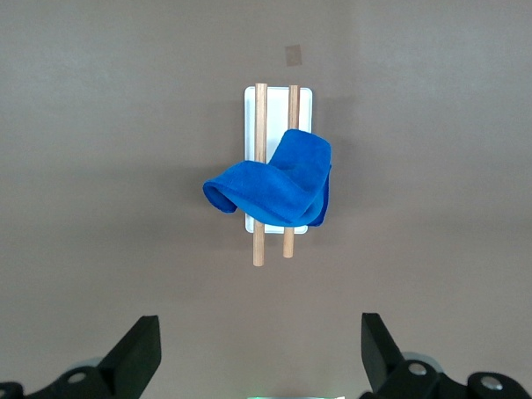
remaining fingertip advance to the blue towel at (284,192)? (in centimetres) approx. 23.0 cm
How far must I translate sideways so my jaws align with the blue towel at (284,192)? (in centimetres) 1.0 cm to the right
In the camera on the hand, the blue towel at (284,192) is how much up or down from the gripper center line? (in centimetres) 4.1 cm up
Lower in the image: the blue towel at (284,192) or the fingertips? the fingertips
